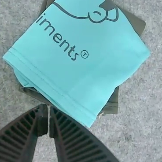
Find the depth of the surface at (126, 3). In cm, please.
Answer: 33.5 cm
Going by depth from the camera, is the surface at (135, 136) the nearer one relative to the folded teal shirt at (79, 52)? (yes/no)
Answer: no
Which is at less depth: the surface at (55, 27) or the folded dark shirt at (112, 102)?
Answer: the surface at (55, 27)
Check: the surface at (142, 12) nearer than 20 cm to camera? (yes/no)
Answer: no
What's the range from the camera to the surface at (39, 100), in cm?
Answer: 26.8 cm
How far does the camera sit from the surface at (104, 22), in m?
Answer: 0.285 m
